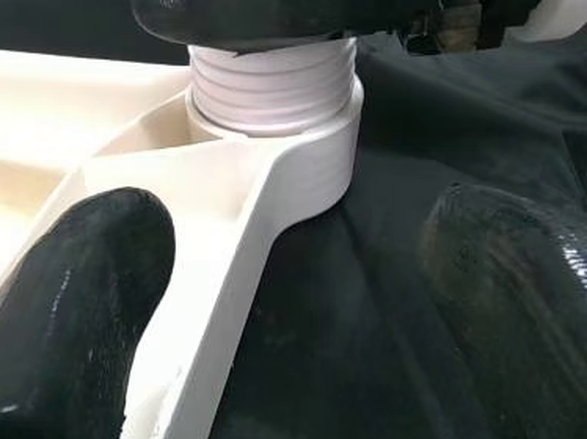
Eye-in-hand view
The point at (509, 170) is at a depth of 234 millimetres.
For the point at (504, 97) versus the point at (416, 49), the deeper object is the point at (504, 97).
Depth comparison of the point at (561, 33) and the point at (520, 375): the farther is the point at (561, 33).
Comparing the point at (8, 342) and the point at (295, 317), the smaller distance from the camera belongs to the point at (8, 342).
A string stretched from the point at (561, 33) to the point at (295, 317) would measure 106 millimetres.
